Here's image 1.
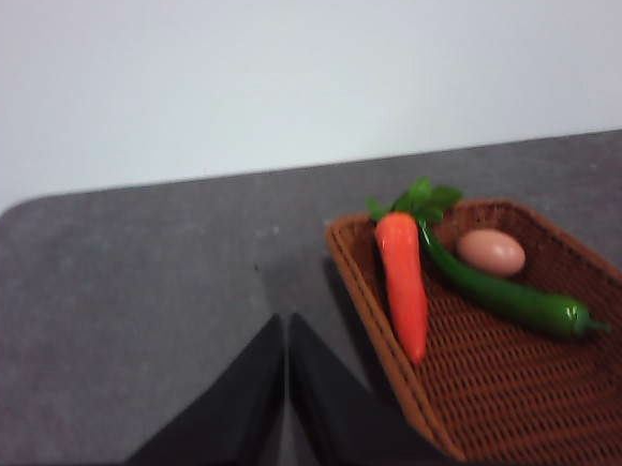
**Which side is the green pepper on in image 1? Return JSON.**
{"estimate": "right"}

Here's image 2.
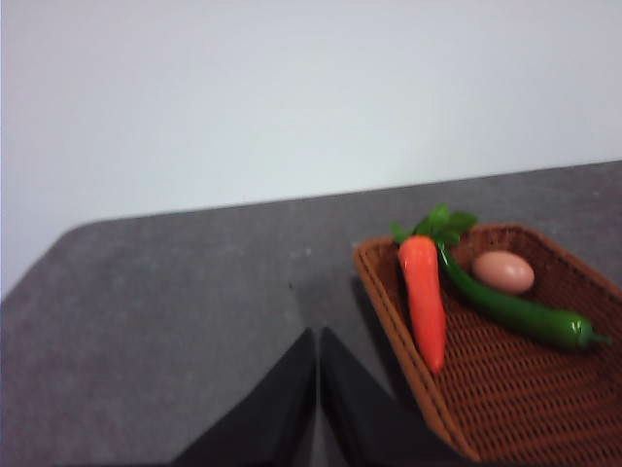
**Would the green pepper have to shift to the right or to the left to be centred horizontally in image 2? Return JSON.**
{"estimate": "left"}

